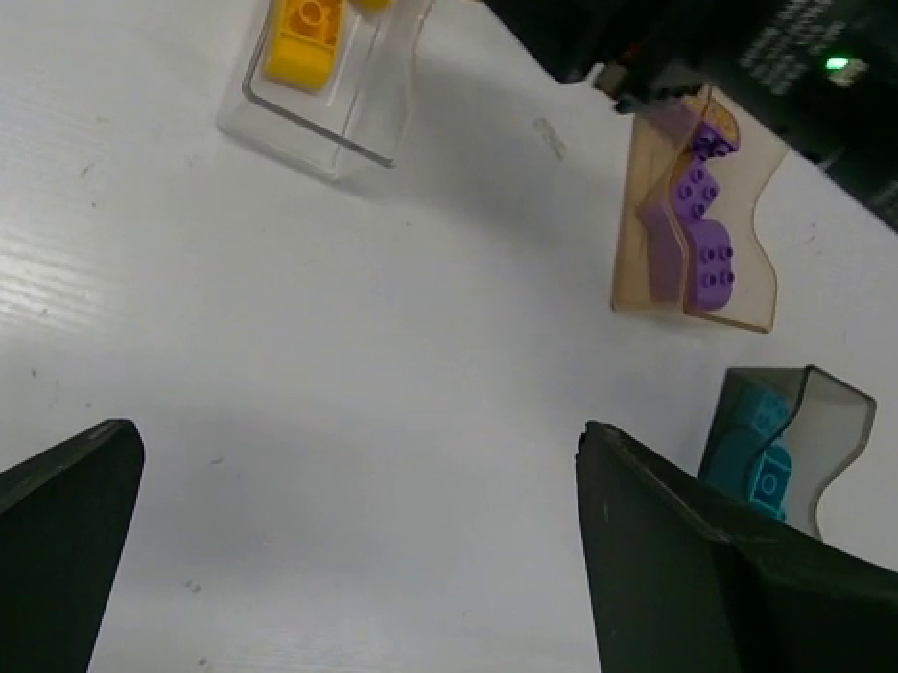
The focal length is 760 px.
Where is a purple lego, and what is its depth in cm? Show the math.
Position in the image: (708, 290)
Edge pixels: (706, 220), (711, 312)
Apparent span = √((711 - 706)² + (312 - 220)²) = 92 px
Physical span ≈ 5.9 cm
Distance = focal length · physical span / apparent span = 760 · 5.9 / 92 = 48.7 cm
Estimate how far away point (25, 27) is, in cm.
34.3
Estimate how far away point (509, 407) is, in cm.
46.2
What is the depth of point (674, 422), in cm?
52.3
